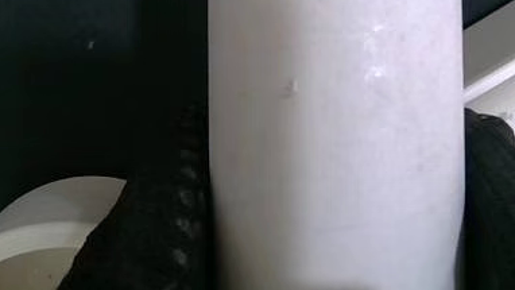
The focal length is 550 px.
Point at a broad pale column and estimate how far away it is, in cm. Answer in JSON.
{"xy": [336, 82], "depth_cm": 6.4}
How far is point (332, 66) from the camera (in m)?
0.065
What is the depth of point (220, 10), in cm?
7.5
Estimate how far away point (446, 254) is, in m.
0.069
